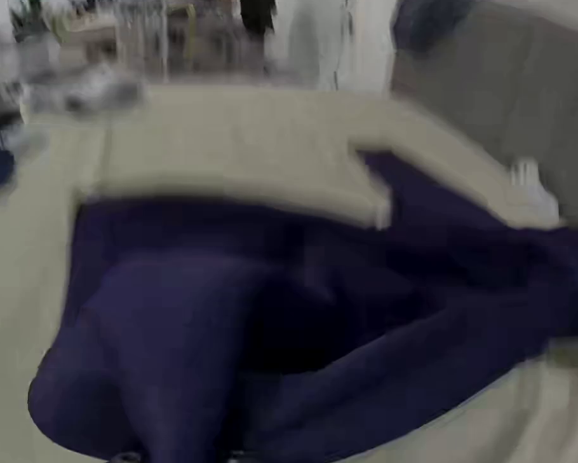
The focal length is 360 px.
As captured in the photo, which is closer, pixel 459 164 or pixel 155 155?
pixel 155 155

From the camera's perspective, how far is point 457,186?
655mm

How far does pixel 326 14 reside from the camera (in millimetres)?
2687

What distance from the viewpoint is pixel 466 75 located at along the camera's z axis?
821 mm

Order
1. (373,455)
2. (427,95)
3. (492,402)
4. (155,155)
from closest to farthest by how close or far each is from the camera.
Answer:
(373,455) < (492,402) < (155,155) < (427,95)

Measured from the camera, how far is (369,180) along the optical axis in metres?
0.573

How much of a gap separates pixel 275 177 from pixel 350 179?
0.122m

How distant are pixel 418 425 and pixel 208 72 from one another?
11.195 feet

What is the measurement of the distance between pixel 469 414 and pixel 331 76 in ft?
9.461

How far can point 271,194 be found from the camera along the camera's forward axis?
47.8 centimetres

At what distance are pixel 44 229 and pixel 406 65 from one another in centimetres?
107.1

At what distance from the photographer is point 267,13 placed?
2.505 m

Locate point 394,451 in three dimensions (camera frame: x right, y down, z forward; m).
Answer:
(0.086, 0.151, 0.227)

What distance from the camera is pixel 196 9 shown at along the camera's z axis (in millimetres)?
3492

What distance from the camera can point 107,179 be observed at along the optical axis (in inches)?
17.66

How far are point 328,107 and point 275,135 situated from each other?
32.3 cm

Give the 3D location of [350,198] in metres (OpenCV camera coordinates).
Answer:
(0.087, -0.046, 0.510)

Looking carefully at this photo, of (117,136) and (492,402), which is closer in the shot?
(492,402)

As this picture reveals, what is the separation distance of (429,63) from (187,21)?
11.221ft

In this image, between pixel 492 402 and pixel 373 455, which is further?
pixel 492 402

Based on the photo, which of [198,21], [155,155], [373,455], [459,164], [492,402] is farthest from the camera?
[198,21]

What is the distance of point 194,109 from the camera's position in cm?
74.9

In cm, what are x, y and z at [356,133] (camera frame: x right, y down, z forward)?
(15.1, -21.1, 77.6)
